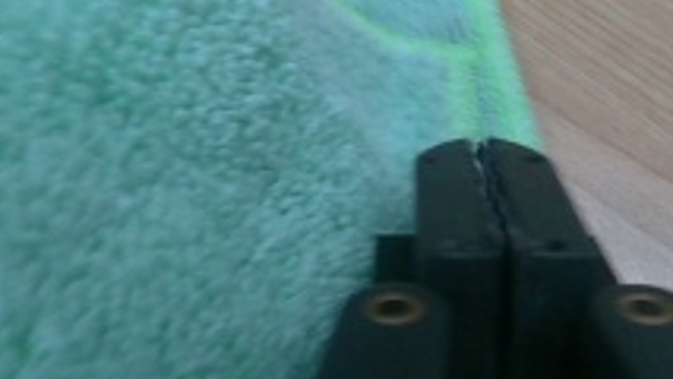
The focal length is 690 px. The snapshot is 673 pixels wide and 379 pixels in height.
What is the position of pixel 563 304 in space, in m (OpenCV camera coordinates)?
(0.025, 0.013, 0.073)

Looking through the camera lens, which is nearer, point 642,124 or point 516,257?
point 516,257

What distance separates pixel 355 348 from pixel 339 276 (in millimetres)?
33

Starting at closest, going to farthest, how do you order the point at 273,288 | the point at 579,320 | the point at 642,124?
the point at 579,320 < the point at 273,288 < the point at 642,124

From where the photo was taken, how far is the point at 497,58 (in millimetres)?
134

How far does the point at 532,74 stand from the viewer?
0.444 ft

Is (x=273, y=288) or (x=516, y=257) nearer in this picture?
(x=516, y=257)

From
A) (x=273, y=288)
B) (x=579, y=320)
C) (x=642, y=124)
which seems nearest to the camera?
(x=579, y=320)

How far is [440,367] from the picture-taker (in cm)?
6.3

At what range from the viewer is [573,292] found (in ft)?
0.239

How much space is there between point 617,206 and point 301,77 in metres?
0.062

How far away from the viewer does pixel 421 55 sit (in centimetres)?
13.2

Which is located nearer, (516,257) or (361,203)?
(516,257)

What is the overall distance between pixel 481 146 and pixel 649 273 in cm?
4.0

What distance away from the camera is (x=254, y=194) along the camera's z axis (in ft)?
0.333

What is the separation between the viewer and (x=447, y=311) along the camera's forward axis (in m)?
0.070

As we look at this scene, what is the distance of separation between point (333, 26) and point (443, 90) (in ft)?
0.079

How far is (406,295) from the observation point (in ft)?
0.242

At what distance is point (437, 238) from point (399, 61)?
0.061 metres

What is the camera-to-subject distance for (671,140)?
125mm

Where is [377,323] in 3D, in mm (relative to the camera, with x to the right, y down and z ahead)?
(4, 13, 69)

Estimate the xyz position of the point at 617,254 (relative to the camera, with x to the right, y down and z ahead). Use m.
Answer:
(0.050, 0.012, 0.119)
